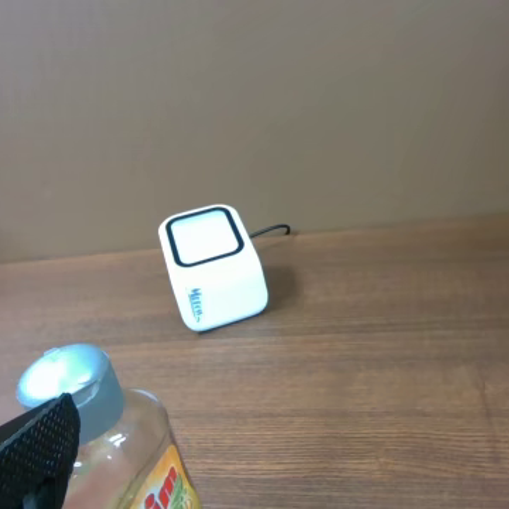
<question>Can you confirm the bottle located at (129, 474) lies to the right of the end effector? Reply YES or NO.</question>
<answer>NO</answer>
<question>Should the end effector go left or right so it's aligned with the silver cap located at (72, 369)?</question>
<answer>left</answer>
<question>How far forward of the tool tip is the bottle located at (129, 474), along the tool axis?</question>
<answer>approx. 2 inches</answer>
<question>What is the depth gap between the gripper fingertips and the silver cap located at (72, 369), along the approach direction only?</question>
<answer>approx. 2 inches</answer>
